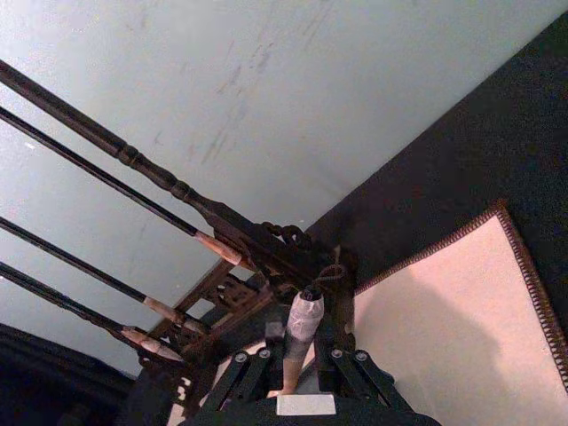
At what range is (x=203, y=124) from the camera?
1.296 ft

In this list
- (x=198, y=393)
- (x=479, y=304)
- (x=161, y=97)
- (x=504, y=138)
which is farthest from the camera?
(x=198, y=393)

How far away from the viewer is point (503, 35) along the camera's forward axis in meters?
0.284

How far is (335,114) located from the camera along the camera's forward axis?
1.171ft

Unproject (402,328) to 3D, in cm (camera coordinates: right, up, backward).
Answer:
(7.8, -7.5, -22.4)

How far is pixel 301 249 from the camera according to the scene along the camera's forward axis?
0.283 m

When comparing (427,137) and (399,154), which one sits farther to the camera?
(399,154)

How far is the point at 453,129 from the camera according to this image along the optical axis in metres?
0.303

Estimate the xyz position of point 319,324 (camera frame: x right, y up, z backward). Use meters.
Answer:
(0.016, -0.049, -0.152)

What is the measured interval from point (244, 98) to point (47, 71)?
225 millimetres

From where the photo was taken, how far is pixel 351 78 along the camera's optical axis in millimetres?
330

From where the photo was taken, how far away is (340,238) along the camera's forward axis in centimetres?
37.1

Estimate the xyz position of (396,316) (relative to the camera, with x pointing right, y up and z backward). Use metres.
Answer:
(0.077, -0.070, -0.235)

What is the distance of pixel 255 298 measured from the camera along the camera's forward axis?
308mm

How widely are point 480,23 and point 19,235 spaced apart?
0.422 metres

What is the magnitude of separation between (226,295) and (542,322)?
0.761ft

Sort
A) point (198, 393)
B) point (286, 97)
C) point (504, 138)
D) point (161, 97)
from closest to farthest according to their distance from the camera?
point (504, 138) < point (286, 97) < point (161, 97) < point (198, 393)

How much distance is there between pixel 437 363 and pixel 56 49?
44.7cm

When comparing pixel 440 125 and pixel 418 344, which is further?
pixel 440 125

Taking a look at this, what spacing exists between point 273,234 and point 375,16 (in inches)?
7.99

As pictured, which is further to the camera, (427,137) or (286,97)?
(286,97)

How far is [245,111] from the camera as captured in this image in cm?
37.4

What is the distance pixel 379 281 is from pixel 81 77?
376 millimetres
